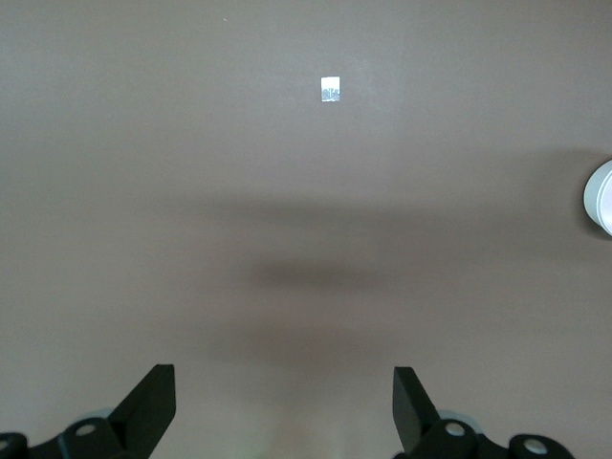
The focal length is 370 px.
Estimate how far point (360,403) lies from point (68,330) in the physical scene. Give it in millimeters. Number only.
501
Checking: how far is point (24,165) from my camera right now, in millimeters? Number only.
542
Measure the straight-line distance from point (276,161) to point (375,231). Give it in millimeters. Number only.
174
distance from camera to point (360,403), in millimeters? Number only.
616
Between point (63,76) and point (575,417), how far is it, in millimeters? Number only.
936
